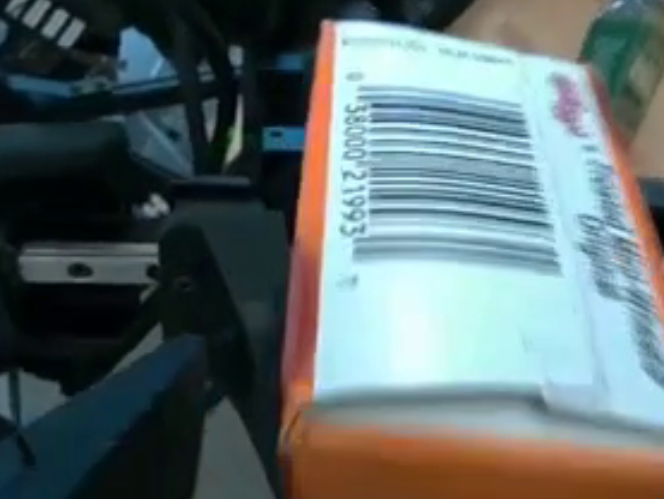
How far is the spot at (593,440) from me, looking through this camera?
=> 71 millimeters
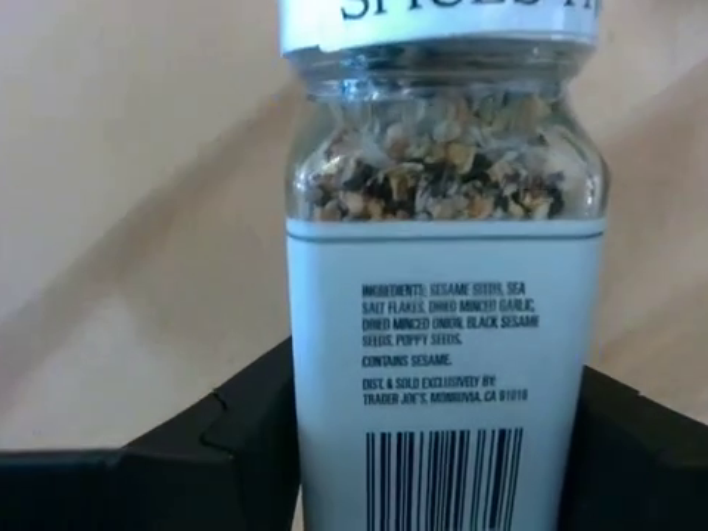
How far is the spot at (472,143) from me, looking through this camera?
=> 58 millimeters
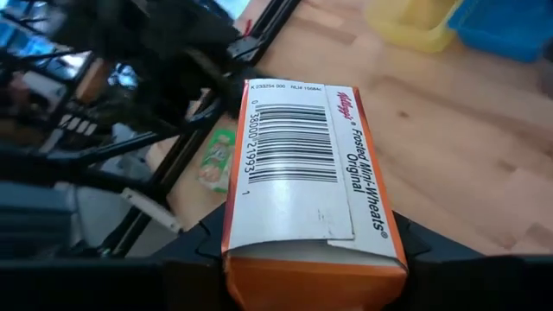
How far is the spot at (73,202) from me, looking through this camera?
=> 3021 millimeters
